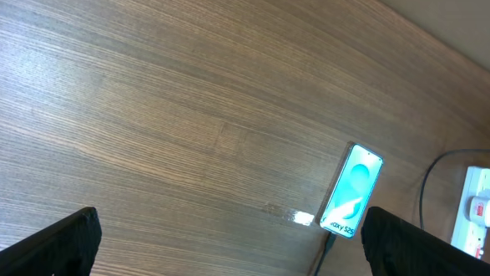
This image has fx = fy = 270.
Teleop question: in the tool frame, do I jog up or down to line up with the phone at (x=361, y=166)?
down
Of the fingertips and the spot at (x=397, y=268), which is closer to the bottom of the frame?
the spot at (x=397, y=268)
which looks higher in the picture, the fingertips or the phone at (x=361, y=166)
the phone at (x=361, y=166)
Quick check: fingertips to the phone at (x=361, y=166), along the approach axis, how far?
300 millimetres
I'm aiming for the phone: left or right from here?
right
